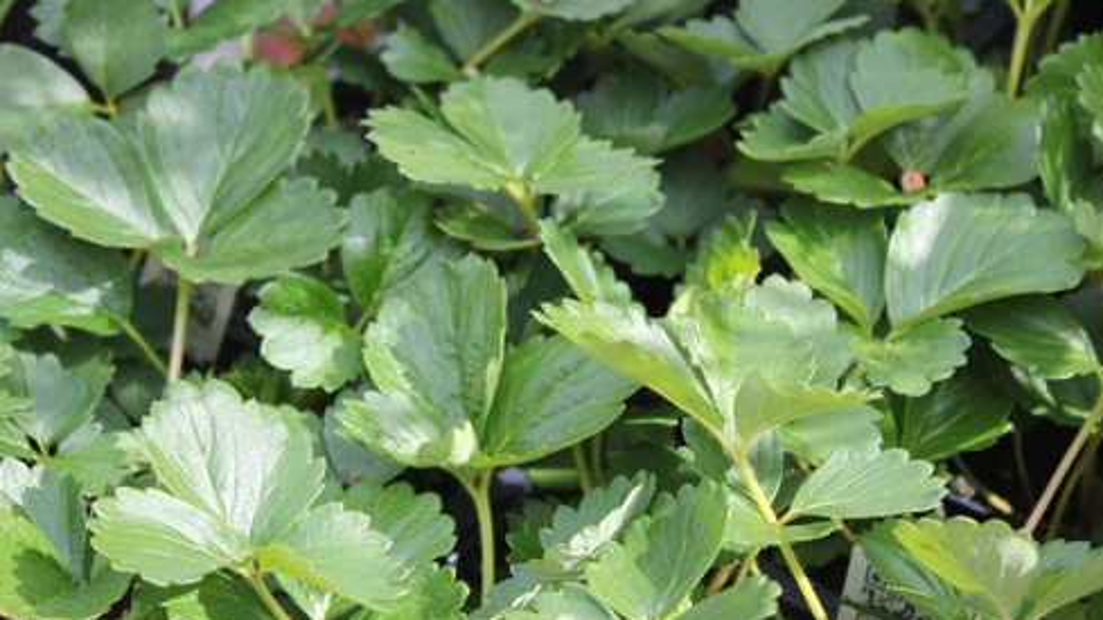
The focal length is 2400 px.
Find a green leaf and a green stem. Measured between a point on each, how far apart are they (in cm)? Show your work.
Green leaf: at (501, 143), depth ≈ 70.2 cm
Green stem: at (1074, 449), depth ≈ 65.7 cm
Gap across the image ≈ 17.9 cm
Depth gap = 70.2 − 65.7 = 4.5 cm
Distance = √(gap across the image² + depth gap²) = √(17.9² + 4.5²) = 18.5 cm
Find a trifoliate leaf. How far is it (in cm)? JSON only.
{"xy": [858, 95], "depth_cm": 72.4}
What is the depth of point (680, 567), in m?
0.574
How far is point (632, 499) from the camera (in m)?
0.598
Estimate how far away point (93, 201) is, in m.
0.686
